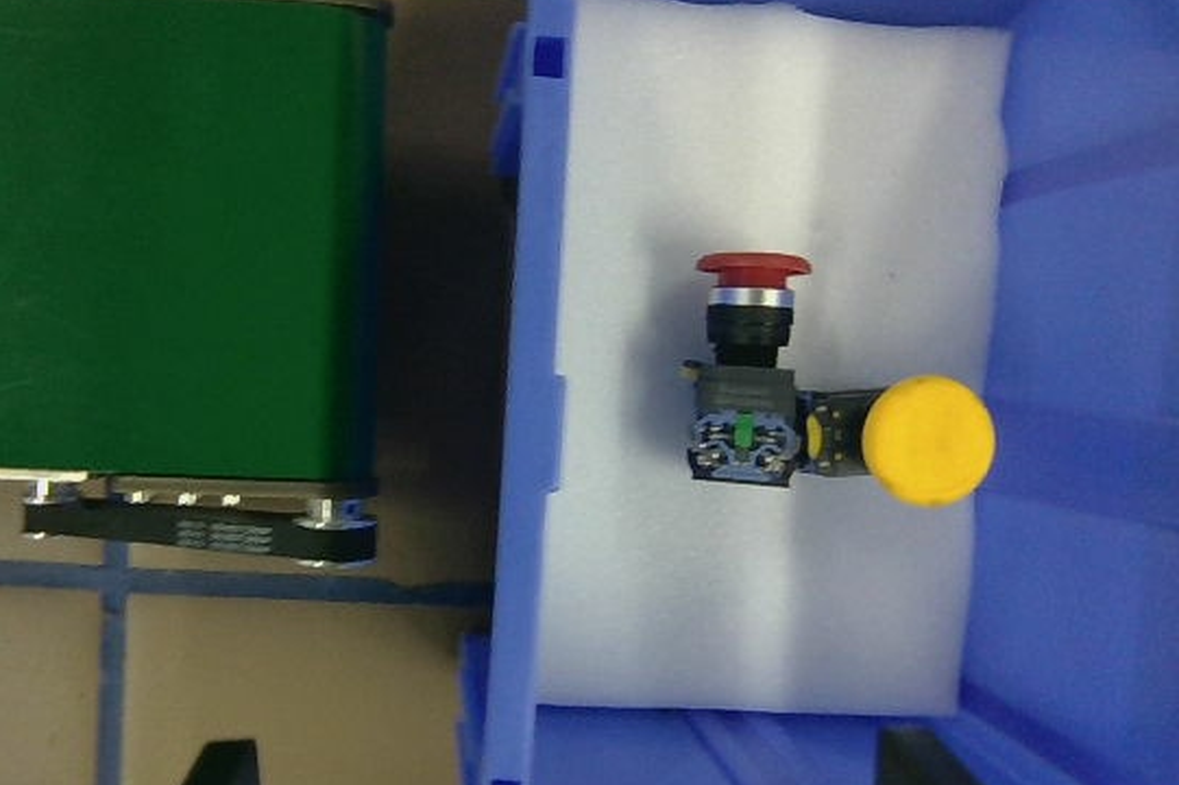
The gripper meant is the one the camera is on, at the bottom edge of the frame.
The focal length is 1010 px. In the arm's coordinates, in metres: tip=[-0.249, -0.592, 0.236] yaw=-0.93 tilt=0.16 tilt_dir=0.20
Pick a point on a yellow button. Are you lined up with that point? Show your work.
Yellow button: pixel (929, 432)
Going straight down, the gripper lands at: (509, 629)
Offset right in the picture ≈ 0.125 m
Offset up in the picture ≈ 0.046 m
Picture right, in the arm's axes = (cos(yaw), sin(yaw)) = (cos(-0.93), sin(-0.93)) = (0.598, -0.802)
Picture up, in the arm's axes = (-sin(yaw), cos(yaw)) = (0.802, 0.598)
Move = offset right × picture right + offset up × picture up = 0.125 × (0.598, -0.802) + 0.046 × (0.802, 0.598) = (0.112, -0.073) m
Goal = tip + move = (-0.249, -0.592) + (0.112, -0.073) = (-0.137, -0.665) m
Distance to move = √(0.112² + (-0.073)²) = 0.134 m
Lined up (within 0.02 m)? 0.134 ≥ 0.02, so no
